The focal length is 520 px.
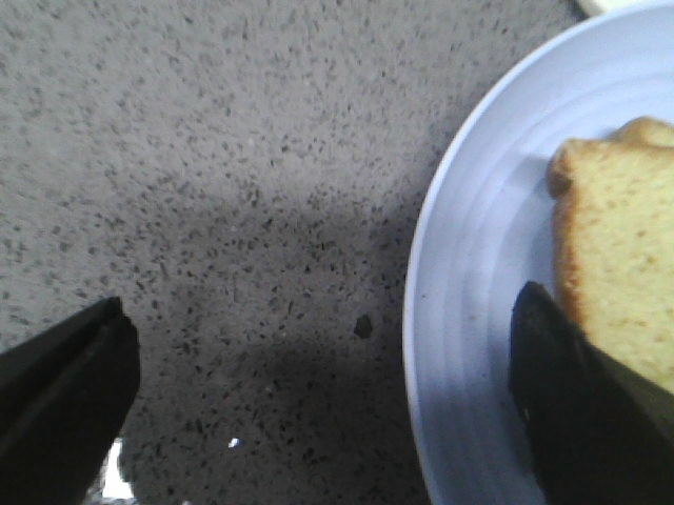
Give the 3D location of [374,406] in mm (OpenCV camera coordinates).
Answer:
(11, 52, 153)

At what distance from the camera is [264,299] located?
0.16 metres

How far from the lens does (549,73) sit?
15.8 centimetres

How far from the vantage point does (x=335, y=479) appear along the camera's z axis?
14.7 centimetres

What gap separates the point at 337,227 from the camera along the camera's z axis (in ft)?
0.55

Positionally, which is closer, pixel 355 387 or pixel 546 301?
pixel 546 301

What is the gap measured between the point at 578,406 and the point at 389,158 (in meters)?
0.11

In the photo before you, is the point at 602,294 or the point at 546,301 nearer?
the point at 546,301

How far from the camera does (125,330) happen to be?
0.10 metres

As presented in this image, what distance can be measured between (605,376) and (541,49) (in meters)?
0.11

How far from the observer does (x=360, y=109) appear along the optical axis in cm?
18.0

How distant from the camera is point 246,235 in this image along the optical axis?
0.543 feet

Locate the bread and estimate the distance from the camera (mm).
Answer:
(622,263), 137 mm

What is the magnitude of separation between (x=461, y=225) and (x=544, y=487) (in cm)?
7.6

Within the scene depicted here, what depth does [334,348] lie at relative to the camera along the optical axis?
15.7 centimetres

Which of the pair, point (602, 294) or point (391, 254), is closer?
point (602, 294)

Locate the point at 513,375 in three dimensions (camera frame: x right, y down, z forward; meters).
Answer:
(0.036, 0.030, 0.106)

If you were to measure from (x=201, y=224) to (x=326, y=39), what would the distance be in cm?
8.1
